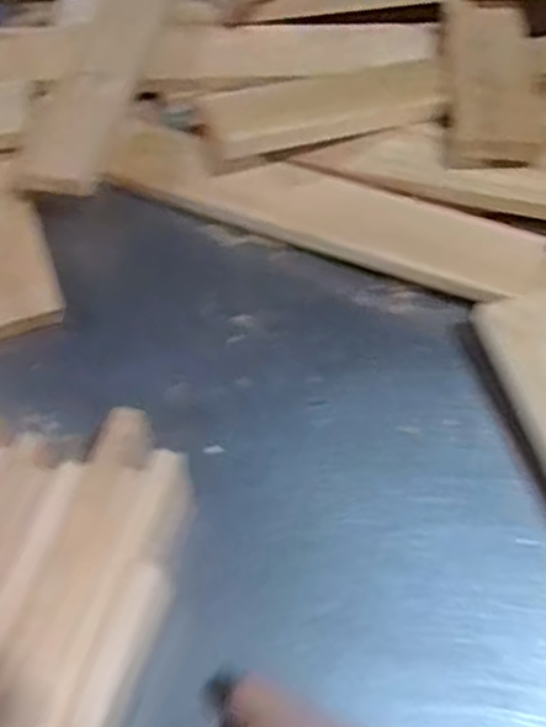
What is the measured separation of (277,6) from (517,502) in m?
0.535

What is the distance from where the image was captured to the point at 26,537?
54.5 centimetres

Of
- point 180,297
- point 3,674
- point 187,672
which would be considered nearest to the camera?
point 3,674

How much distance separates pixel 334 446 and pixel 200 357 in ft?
0.438

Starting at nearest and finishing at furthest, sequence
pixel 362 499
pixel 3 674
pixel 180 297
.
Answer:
pixel 3 674 < pixel 362 499 < pixel 180 297

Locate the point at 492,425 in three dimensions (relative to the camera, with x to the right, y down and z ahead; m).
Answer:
(0.169, 0.048, 0.674)

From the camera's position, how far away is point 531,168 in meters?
0.762

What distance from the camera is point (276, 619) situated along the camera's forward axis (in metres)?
0.599

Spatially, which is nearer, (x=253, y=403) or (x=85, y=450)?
(x=85, y=450)

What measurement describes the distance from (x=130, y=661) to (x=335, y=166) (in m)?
0.465

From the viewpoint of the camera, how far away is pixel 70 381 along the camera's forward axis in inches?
27.19

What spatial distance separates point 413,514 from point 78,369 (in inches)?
11.39

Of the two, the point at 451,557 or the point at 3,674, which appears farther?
the point at 451,557

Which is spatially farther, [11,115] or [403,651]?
[11,115]

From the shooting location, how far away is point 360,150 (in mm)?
779

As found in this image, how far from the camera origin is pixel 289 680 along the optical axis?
581 mm

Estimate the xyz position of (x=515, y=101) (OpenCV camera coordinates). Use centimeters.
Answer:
(20.9, -22.6, 75.3)

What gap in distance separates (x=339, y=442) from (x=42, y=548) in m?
0.248

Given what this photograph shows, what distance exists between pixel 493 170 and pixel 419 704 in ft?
1.465

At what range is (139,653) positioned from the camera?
0.546 meters

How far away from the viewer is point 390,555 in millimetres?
627

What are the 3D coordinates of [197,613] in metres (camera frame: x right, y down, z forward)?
(-0.052, 0.172, 0.592)

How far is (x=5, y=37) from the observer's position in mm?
844
